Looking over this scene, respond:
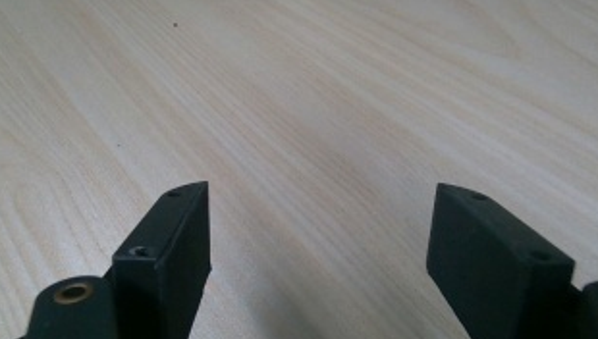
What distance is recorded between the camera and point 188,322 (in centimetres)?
7.7

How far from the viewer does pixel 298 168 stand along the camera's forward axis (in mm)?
143

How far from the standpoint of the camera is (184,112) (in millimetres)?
159

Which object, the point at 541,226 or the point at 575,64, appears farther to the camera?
the point at 575,64

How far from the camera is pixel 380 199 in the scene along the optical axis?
0.441 ft

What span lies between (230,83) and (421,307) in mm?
104

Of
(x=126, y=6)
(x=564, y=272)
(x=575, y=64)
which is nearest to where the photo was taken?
(x=564, y=272)

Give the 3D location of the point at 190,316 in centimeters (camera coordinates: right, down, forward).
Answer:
(-2.1, 2.8, 7.8)

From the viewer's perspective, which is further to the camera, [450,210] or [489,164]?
[489,164]

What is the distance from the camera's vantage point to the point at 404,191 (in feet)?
0.442

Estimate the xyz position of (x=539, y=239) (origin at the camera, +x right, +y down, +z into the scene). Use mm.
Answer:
(40, 12, 71)

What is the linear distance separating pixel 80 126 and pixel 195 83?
0.159ft

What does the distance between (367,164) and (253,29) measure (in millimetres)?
78

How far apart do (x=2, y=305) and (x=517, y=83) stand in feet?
0.618

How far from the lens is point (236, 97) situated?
0.522ft

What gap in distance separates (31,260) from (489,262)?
139mm

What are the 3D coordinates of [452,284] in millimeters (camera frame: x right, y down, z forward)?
(31, 23, 86)

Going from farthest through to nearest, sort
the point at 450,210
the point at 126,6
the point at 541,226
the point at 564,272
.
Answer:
1. the point at 126,6
2. the point at 541,226
3. the point at 450,210
4. the point at 564,272

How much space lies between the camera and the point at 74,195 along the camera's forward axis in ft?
0.481

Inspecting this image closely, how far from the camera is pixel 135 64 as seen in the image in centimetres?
17.3

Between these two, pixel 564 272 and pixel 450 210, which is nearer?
pixel 564 272

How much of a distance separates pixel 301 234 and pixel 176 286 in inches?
2.55

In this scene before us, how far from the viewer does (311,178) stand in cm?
14.0
